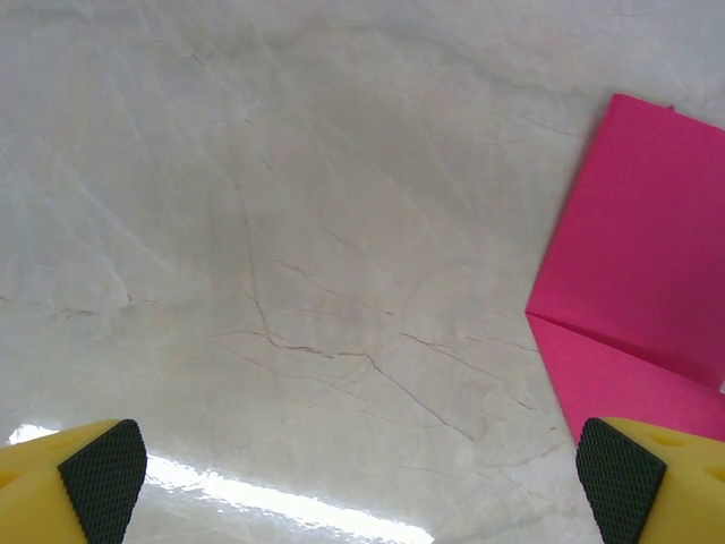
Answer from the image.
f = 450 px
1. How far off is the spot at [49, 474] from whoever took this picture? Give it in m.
0.068 meters.
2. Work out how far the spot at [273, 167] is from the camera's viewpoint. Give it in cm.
15.1 centimeters.
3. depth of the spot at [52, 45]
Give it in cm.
13.2 centimeters.
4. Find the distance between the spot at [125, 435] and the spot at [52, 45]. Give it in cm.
11.9 centimeters.
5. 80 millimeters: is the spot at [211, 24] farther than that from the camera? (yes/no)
Yes.
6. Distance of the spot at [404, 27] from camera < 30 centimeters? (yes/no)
Yes.
